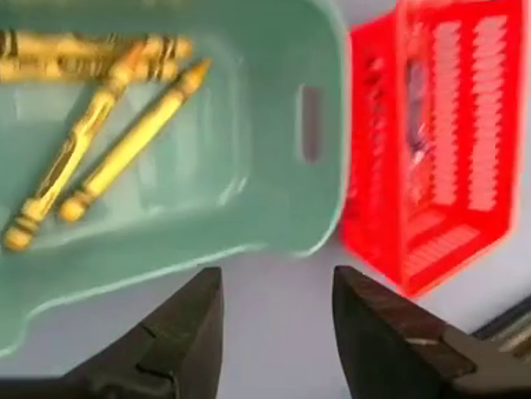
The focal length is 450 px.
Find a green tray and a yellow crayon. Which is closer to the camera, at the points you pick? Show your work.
Green tray: at (231, 188), depth ~ 22.5 cm
Yellow crayon: at (148, 126), depth ~ 18.8 cm
Comparison: 18.8 < 22.5
Closer to the camera: yellow crayon
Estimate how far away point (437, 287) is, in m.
0.36
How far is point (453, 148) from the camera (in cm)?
30.0
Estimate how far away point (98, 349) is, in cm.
20.8
